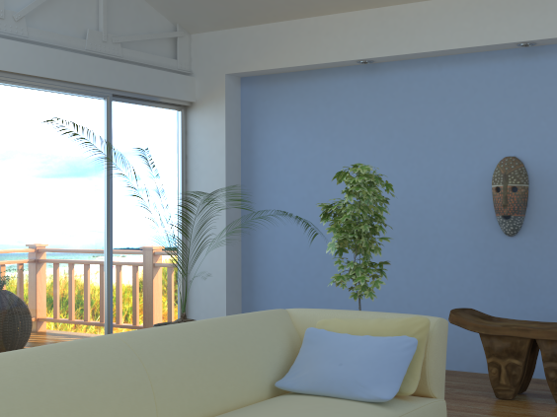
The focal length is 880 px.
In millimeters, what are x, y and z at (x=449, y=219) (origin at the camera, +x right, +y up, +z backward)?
(1195, -76, -6051)

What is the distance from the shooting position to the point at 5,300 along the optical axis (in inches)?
222

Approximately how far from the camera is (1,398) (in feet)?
8.66

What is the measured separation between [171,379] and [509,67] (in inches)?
142

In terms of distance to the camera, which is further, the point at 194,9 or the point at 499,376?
the point at 194,9

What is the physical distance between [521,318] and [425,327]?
95.0 inches

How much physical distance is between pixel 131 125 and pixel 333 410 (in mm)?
3908

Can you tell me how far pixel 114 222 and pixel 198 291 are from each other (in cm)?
97

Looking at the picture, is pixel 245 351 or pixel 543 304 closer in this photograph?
pixel 245 351

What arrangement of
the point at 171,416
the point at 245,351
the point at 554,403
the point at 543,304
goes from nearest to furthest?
the point at 171,416 < the point at 245,351 < the point at 554,403 < the point at 543,304

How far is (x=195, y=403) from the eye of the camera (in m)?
3.28

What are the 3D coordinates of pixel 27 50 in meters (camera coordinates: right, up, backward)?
(-1.61, 1.01, -5.72)

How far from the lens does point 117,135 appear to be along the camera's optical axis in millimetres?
6539

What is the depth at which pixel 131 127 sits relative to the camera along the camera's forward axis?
21.9 ft

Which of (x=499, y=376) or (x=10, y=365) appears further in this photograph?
(x=499, y=376)

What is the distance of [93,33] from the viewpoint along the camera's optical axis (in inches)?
246

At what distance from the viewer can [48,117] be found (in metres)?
5.95

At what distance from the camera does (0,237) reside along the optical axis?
5.62 m

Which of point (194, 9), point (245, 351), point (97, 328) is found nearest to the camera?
point (245, 351)

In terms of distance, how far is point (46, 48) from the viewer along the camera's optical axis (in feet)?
19.2

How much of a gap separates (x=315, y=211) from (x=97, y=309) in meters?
1.75

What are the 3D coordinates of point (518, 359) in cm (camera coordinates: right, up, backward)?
(139, -88, -501)

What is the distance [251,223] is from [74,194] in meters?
1.50
